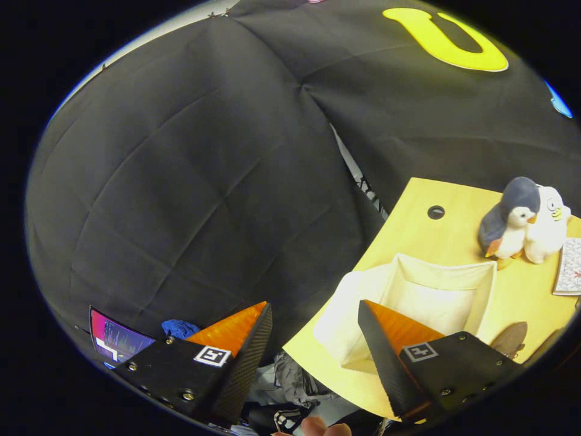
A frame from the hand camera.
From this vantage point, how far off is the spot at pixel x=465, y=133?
About 37.7 centimetres.
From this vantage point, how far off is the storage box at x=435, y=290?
About 34.6 centimetres.
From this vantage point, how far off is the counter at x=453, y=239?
About 40.5 centimetres.
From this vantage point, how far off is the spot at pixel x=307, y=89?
About 67.1 centimetres.
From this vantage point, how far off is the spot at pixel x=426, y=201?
About 54.6 centimetres.
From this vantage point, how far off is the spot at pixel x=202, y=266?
About 70.4 centimetres.
